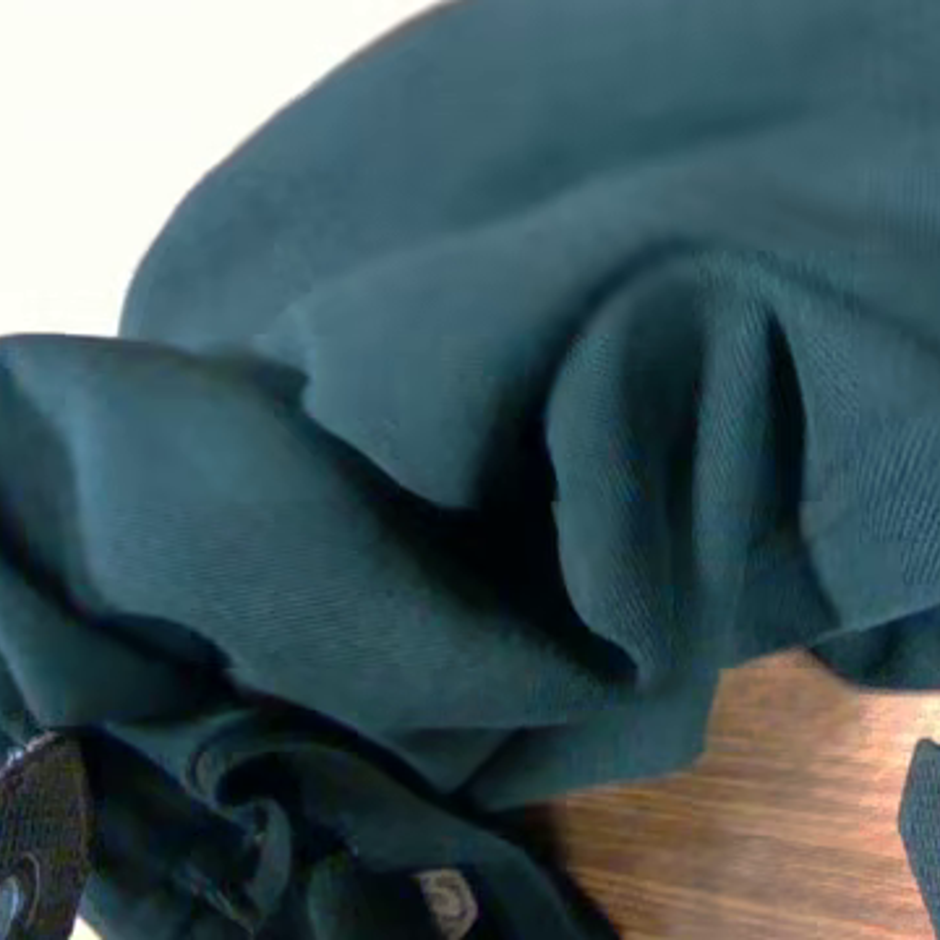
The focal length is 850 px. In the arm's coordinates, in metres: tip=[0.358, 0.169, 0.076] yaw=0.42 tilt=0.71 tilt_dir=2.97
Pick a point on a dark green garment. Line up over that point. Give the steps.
Dark green garment: pixel (714, 335)
Where the gripper would land: (706, 669)
Gap right in the image ≈ 0.004 m
Gap up in the image ≈ 0.052 m
Image right, in the arm's axes = (cos(yaw), sin(yaw)) = (cos(0.42), sin(0.42)) = (0.913, 0.408)
Image up, in the arm's axes = (-sin(yaw), cos(yaw)) = (-0.408, 0.913)
Move = gap right · image right + gap up · image up = 0.004 · (0.913, 0.408) + 0.052 · (-0.408, 0.913) = (-0.018, 0.049) m
New position = tip + move = (0.358, 0.169) + (-0.018, 0.049) = (0.340, 0.218) m
Length of the move = √((-0.018)² + 0.049²) = 0.052 m
Lined up before moving (within 0.02 m)? 0.052 ≥ 0.02, so no
